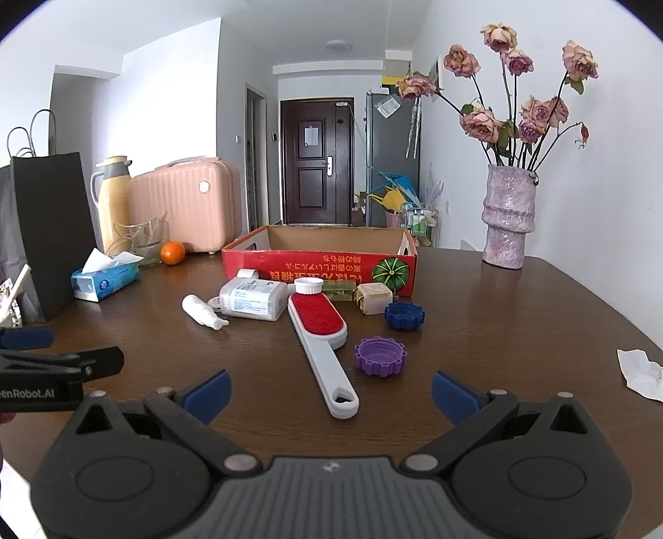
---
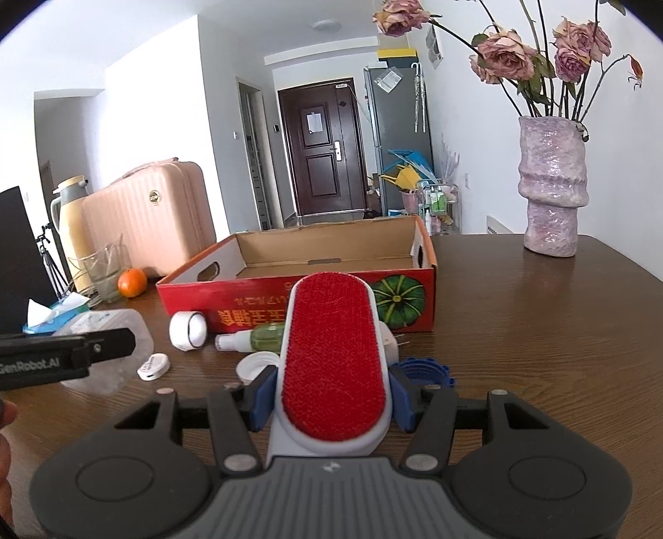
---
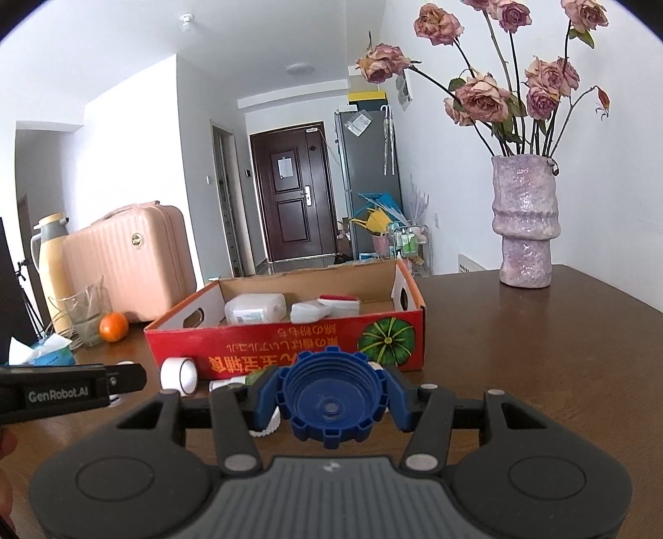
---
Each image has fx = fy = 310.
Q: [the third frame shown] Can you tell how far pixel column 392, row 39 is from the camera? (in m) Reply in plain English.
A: Approximately 1.807 metres.
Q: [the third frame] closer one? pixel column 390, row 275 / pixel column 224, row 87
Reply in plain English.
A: It's pixel column 390, row 275.
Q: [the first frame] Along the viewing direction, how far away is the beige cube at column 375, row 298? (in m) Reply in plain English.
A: That's 0.434 metres.
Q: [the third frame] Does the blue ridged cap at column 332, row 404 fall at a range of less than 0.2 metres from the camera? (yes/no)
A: Yes
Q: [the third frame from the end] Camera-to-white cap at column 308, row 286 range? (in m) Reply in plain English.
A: Around 0.429 metres.
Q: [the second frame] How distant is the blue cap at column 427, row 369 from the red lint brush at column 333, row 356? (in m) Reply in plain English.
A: They're about 0.126 metres apart.
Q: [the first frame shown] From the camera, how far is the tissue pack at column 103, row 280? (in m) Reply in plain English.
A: I'd say 0.489 metres.
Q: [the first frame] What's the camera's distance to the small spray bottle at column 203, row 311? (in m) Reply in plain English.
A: The camera is 0.400 metres from the small spray bottle at column 203, row 311.
